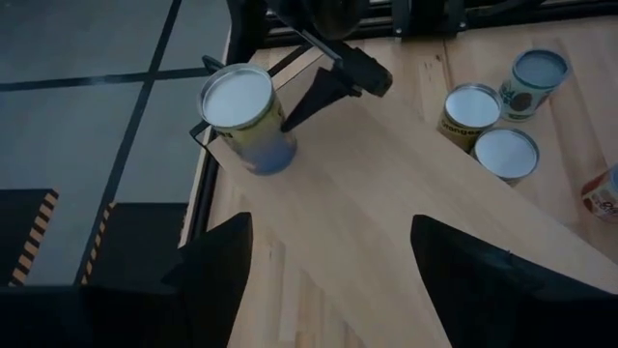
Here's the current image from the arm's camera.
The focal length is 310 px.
[request] Width of the tall can at pixel (238,105) please.
A. 6.2 centimetres B. 13.6 centimetres
[reply] A. 6.2 centimetres
[request] What's the distance from my viewpoint to the white-topped can at pixel (505,151)?
A. 59.7 centimetres B. 35.3 centimetres C. 20.9 centimetres
[reply] B. 35.3 centimetres
[request] Report the longest visible dimension of the tall can at pixel (238,105).
A. 3.2 centimetres B. 11.2 centimetres C. 6.0 centimetres D. 20.9 centimetres
[reply] B. 11.2 centimetres
[request] From the camera, how far is the tall can at pixel (238,105)?
A. 10.6 centimetres B. 16.9 centimetres C. 42.5 centimetres D. 26.8 centimetres
[reply] D. 26.8 centimetres
